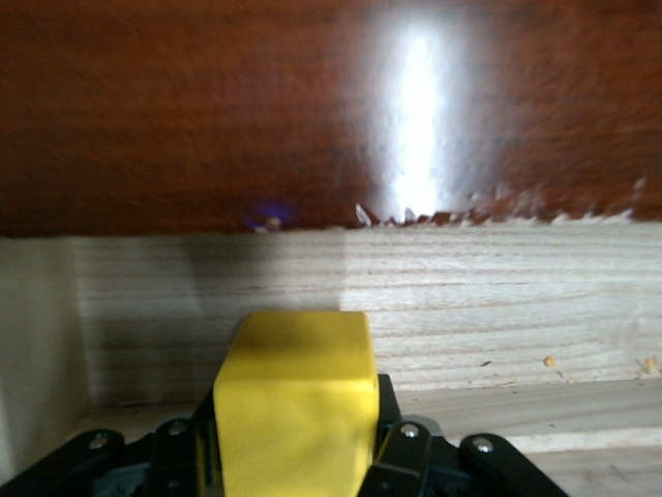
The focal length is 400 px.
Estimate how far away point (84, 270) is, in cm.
16.7
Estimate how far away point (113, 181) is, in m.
0.088
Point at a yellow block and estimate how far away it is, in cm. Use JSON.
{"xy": [297, 390], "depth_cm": 11.8}
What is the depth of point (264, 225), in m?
0.092
